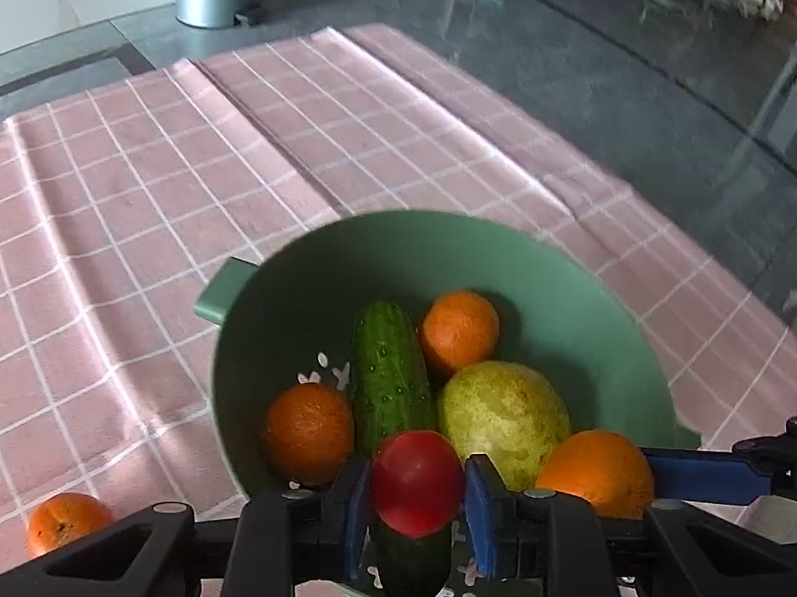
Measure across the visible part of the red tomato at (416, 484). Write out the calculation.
Real size ≈ 3.0 cm
Endpoints: (416, 431), (416, 538)
Apparent size = 538 − 431 = 107 px
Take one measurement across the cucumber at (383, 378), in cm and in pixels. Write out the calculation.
Real size ≈ 3.4 cm
Endpoints: (353, 382), (426, 374)
Apparent size = √((426 − 353)² + (382 − 374)²) = 73 px
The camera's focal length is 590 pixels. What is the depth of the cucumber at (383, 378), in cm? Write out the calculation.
Distance = focal length × real size ÷ apparent size = 590 × 3.4 ÷ 73 = 27.5 cm
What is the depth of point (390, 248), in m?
0.29
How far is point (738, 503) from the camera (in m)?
0.17
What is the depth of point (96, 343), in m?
0.29
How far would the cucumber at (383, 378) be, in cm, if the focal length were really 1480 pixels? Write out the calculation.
Distance = focal length × real size ÷ apparent size = 1480 × 3.4 ÷ 73 = 68.9 cm
